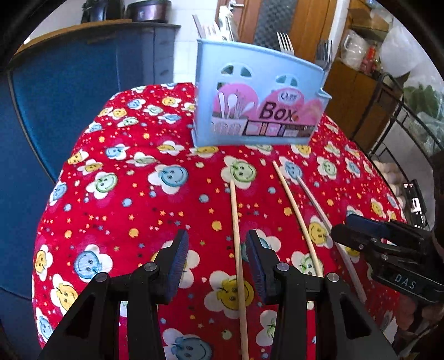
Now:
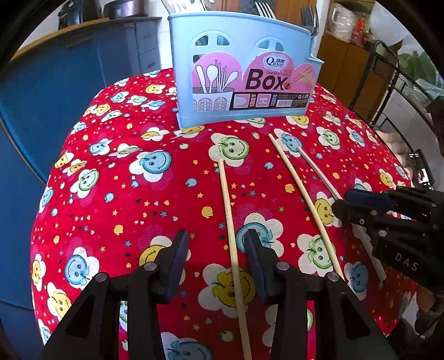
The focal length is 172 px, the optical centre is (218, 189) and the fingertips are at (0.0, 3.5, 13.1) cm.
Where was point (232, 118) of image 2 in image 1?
[243, 142]
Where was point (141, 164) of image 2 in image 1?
[160, 176]
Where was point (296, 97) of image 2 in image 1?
[302, 128]
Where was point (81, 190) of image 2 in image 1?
[98, 191]
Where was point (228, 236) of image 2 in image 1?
[235, 247]
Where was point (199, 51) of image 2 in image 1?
[223, 79]
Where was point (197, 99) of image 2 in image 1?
[215, 122]
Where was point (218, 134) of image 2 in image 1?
[230, 157]
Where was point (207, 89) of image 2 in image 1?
[225, 115]
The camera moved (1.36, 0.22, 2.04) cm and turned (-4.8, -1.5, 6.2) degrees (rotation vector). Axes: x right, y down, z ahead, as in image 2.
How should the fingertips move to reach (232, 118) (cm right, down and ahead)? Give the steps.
Match in image 1: (243, 142)
Lens distortion: small
Without the rotation = (243, 142) rotated by (4.8, 1.5, -6.2) degrees = (242, 123)
Shift in x = 242 - 232 = 10 px
Pixels from centre = 242 - 218 = 24 px
Depth = (focal length * move right - pixels from centre * move ahead) / shift = (172 * 1.36 - 24 * 2.04) / 10 = (233.92 - 48.96) / 10 = 184.96 / 10 = 18.5 cm
Right of the camera ~ 1.6 cm
Down from the camera ~ -8.3 cm
Offset = (right, down, depth) - fingertips = (1.6, -8.3, 18.5) - (0.0, 3.5, 13.1) = (1.6, -11.8, 5.4) cm
Between the fingers? no
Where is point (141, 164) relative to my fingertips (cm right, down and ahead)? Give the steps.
Match in image 1: (160, 176)
Lens distortion: too large to triangulate
Depth ~ 14.3 cm
Right of the camera ~ -6.9 cm
Down from the camera ~ -2.3 cm
Offset = (right, down, depth) - fingertips = (-6.9, -2.3, 14.3) - (0.0, 3.5, 13.1) = (-6.9, -5.8, 1.2) cm
Between the fingers? no
